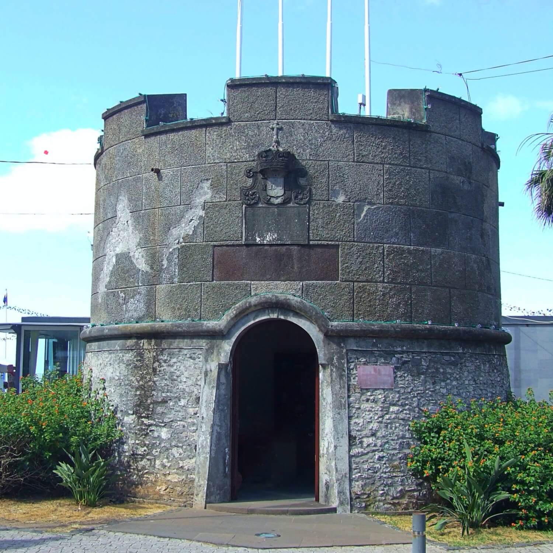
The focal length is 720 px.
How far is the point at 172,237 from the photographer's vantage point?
10.4 metres

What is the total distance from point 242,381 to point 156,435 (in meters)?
3.63

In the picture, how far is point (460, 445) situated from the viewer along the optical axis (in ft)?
29.7

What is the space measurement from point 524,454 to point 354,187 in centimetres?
417

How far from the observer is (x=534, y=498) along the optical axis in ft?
28.2

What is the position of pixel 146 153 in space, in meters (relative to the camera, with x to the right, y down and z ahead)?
(-1.96, -1.85, 10.88)

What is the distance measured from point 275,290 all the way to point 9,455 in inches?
169

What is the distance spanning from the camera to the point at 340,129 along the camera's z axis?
1023cm

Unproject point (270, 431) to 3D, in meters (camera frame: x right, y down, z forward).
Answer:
(-0.12, 2.88, 13.37)

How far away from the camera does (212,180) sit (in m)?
10.3

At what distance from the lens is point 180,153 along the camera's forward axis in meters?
10.6

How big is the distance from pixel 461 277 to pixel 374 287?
150 centimetres

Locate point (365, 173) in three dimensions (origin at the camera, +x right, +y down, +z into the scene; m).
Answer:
(1.26, -1.46, 10.19)

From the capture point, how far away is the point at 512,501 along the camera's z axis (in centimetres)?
893

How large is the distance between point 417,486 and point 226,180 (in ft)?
16.2

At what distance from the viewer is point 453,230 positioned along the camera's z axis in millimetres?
10609

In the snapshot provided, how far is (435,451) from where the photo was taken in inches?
361

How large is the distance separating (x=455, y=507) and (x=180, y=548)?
345 cm
